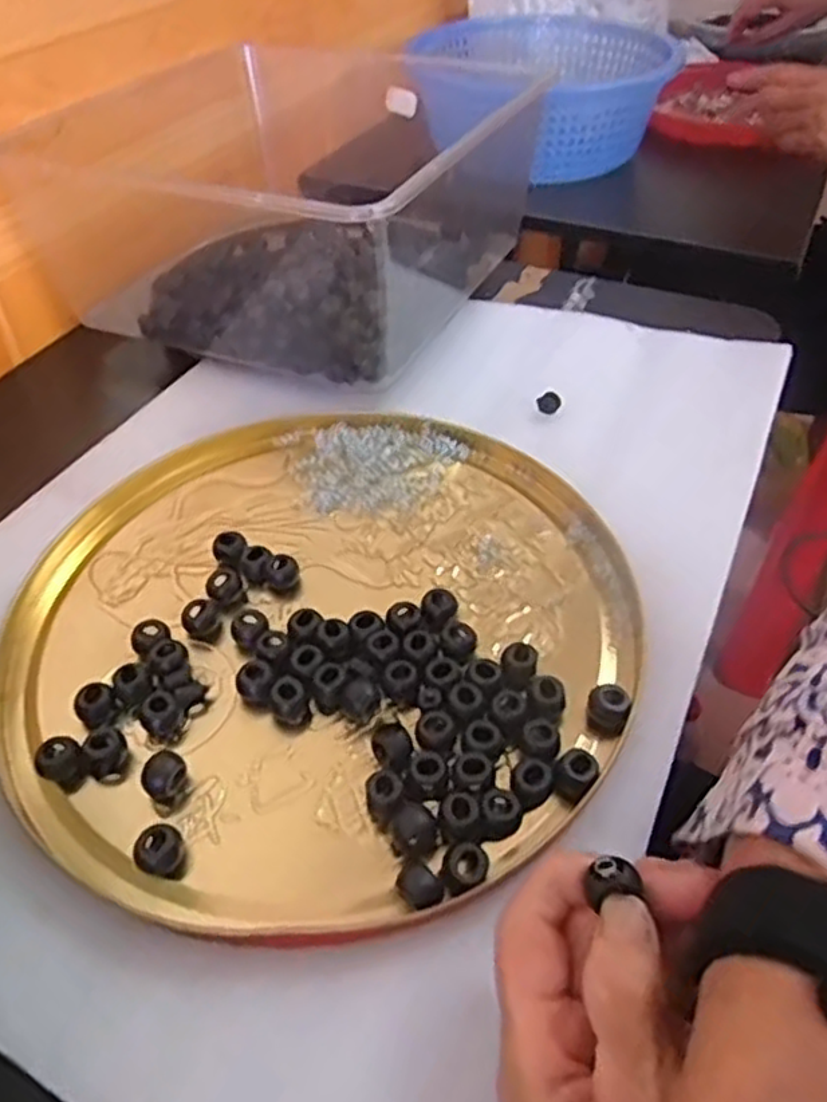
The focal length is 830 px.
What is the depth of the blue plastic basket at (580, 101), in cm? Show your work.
Edge pixels: (405, 50), (684, 50)
Actual size ≈ 29.6 cm
Apparent size = 684 - 405 = 279 px
Depth = focal length × actual size / apparent size = 830 × 29.6 / 279 = 88.1 cm
